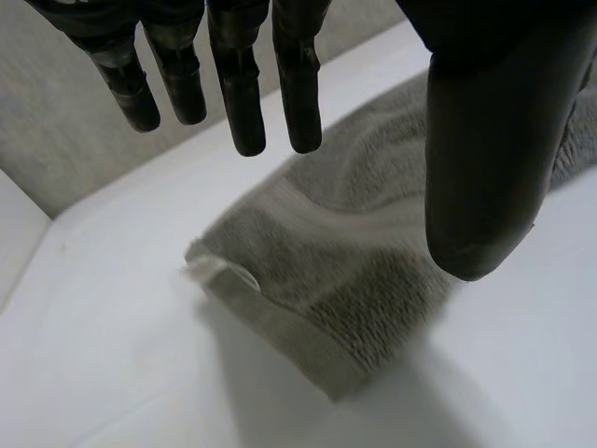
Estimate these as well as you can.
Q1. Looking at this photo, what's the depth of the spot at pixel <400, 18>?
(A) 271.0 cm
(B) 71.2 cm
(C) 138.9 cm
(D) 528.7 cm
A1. B

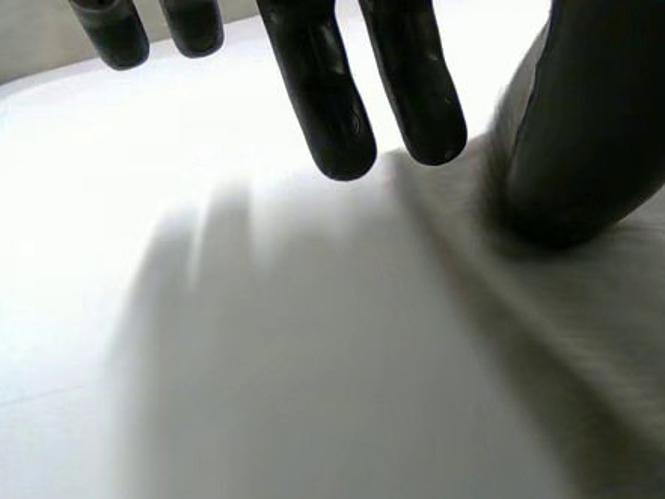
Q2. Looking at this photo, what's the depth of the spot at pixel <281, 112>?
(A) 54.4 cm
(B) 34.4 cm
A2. B

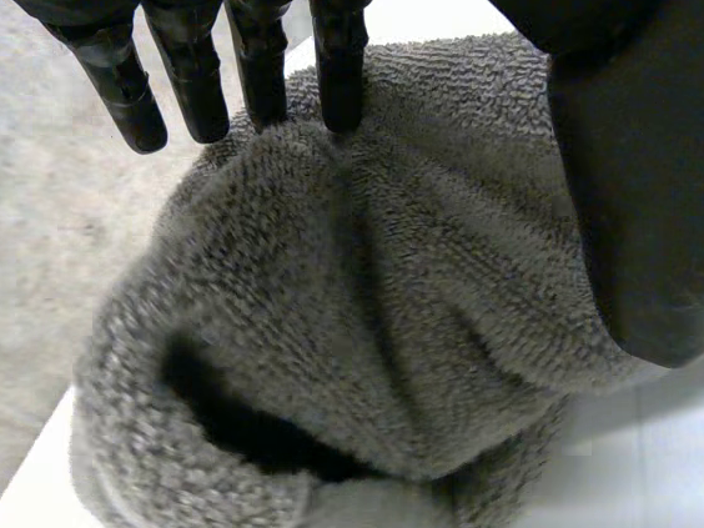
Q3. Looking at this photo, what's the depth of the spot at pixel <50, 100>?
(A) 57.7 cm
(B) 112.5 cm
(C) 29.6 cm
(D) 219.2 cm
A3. A

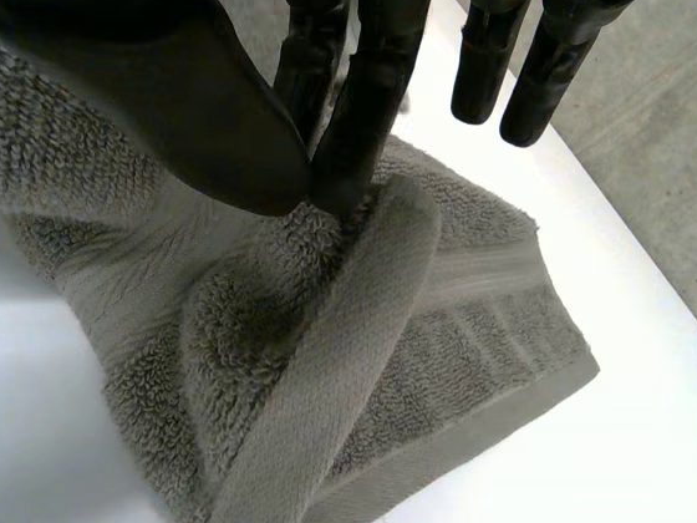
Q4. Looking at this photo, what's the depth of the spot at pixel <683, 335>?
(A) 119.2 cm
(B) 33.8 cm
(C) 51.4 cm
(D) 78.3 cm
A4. C

